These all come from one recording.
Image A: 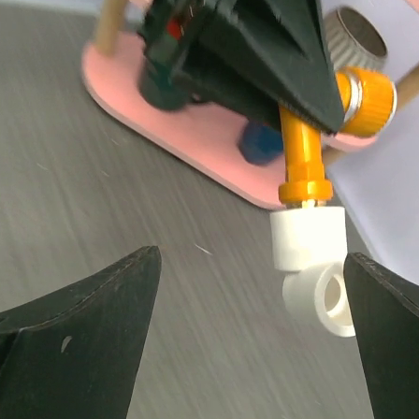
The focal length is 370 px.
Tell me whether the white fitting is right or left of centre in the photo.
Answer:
right
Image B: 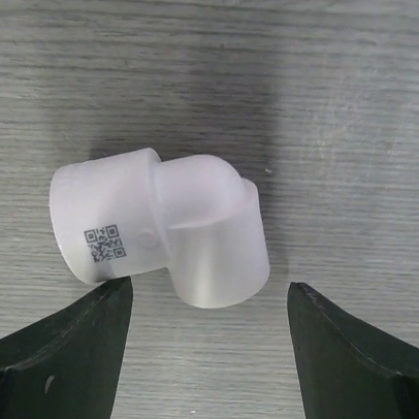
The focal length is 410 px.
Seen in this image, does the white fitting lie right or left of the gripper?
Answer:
left
